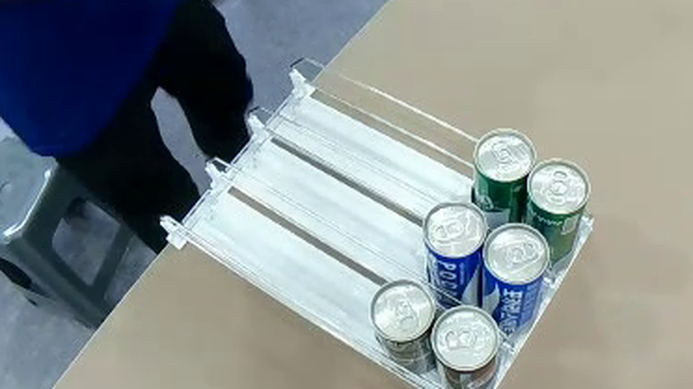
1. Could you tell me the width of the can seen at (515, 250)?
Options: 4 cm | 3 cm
4 cm
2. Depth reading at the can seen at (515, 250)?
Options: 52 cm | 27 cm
52 cm
